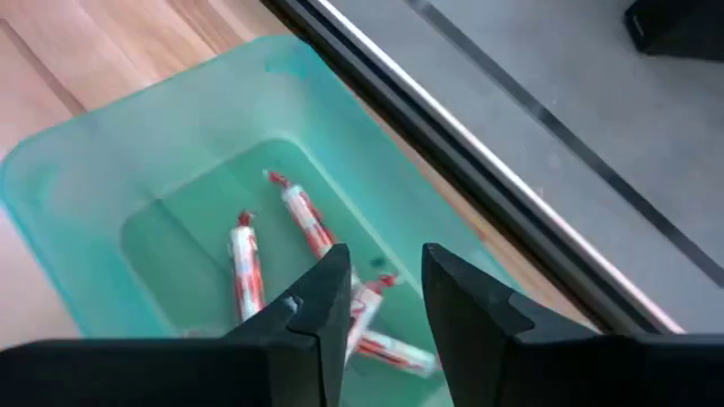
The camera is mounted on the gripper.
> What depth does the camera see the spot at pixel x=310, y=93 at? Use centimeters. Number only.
18.8
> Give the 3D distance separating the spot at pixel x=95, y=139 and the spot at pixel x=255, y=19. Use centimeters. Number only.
15.4
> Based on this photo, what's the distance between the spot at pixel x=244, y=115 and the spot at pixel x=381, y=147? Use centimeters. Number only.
7.8
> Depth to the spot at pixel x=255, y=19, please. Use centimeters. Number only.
25.5
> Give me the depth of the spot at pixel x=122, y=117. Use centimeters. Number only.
14.7
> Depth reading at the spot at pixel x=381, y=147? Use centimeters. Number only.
16.8
